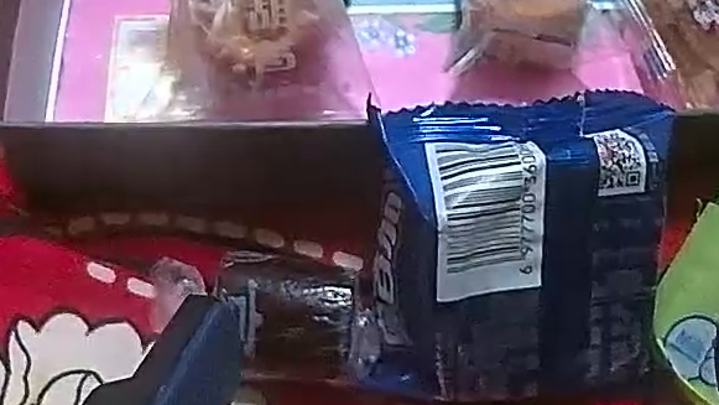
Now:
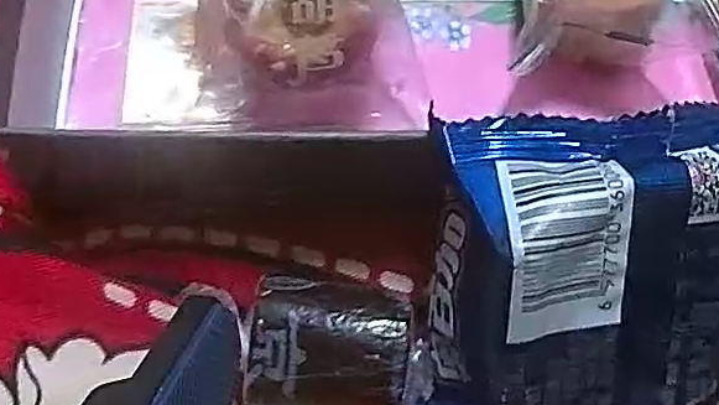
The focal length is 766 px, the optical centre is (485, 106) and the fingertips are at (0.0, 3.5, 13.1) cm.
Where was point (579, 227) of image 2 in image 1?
[496, 197]
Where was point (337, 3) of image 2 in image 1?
[289, 11]
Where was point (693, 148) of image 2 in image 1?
[605, 129]
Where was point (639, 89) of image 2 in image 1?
[567, 85]
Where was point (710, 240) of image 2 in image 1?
[621, 212]
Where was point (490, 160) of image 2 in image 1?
[420, 142]
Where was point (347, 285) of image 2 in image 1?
[301, 261]
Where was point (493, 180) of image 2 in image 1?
[421, 159]
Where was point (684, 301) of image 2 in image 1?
[602, 269]
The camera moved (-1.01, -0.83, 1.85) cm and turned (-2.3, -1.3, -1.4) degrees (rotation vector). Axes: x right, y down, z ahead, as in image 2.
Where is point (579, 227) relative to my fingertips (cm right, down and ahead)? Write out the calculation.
Same point in image 1: (496, 197)
Lens distortion: small
Without the rotation = (496, 197) rotated by (2.3, 1.3, 1.4) degrees = (511, 166)
Disparity in x = 511 - 579 = -68 px
Pixels from centre = 511 - 485 = 26 px
Depth = (focal length * move right - pixels from centre * move ahead) / disparity = (766 * (-1.01) - 26 * 1.85) / (-68) = (-773.66 - 48.1) / (-68) = -821.76 / (-68) = 12.1 cm
Right of the camera = (x - centre x) * depth / focal length = (579 - 485) * 12.1 / 766 = 1.5 cm
Down from the camera = (y - centre y) * depth / focal length = (227 - 106) * 12.1 / 766 = 1.9 cm
Offset = (right, down, depth) - fingertips = (1.5, 1.9, 12.1) - (0.0, 3.5, 13.1) = (1.5, -1.6, -1.0) cm
Would the fingertips close on that exact spot? maybe
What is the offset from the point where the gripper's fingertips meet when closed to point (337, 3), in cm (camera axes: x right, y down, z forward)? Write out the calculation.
Same point in image 1: (289, 11)
Lens distortion: too large to triangulate
Depth ≈ 13.8 cm
Right of the camera = (x - centre x) * depth / focal length = (337 - 485) * 13.8 / 766 = -2.7 cm
Down from the camera = (y - centre y) * depth / focal length = (3 - 106) * 13.8 / 766 = -1.9 cm
Offset = (right, down, depth) - fingertips = (-2.7, -1.9, 13.8) - (0.0, 3.5, 13.1) = (-2.7, -5.4, 0.7) cm
Would the fingertips close on that exact spot? no
